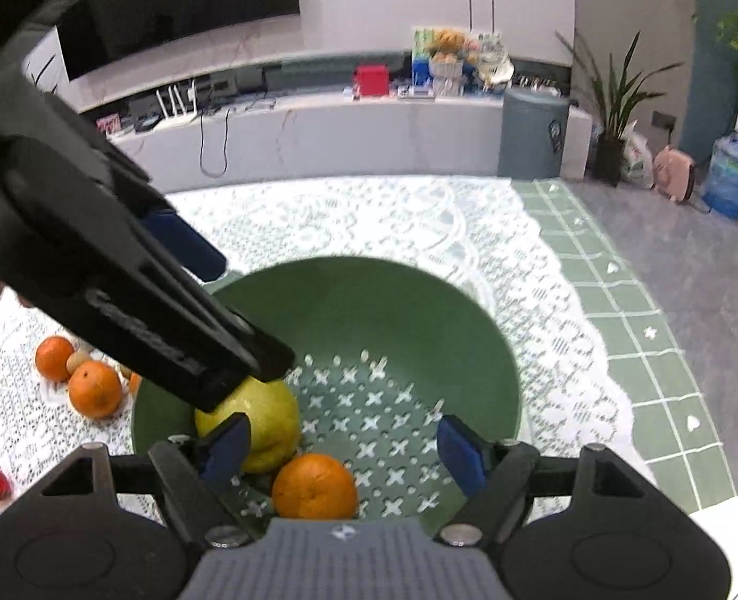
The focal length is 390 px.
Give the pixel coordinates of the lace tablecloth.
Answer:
(405,219)

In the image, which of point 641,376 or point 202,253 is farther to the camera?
point 641,376

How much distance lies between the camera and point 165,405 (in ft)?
0.64

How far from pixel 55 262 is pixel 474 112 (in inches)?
62.25

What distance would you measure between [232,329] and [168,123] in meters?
1.76

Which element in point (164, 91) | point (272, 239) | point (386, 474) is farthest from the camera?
point (164, 91)

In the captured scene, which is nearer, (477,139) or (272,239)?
(272,239)

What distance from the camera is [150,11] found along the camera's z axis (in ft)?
3.94

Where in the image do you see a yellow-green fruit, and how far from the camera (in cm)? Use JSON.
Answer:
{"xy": [272, 421], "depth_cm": 20.0}

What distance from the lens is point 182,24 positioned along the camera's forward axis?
1.27 m

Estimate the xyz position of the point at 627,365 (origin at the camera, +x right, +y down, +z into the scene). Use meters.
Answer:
(0.216, 0.050, 0.279)

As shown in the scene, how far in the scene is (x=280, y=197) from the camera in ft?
1.72

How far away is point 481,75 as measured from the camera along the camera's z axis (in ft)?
4.73

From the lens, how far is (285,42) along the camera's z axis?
1.44m

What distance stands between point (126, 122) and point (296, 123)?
0.99 meters

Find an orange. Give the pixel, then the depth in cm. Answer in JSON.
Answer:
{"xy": [317, 485], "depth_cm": 18.4}

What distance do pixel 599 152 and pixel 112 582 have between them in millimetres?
1928

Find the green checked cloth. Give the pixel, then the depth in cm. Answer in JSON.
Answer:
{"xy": [644, 341], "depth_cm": 29.8}

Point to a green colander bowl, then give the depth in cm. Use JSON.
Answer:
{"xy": [458, 352], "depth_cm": 23.4}

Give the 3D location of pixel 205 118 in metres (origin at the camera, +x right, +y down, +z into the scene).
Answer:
(-0.662, -0.766, 1.441)

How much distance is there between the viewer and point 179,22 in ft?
4.13

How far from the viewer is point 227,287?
24.4 cm
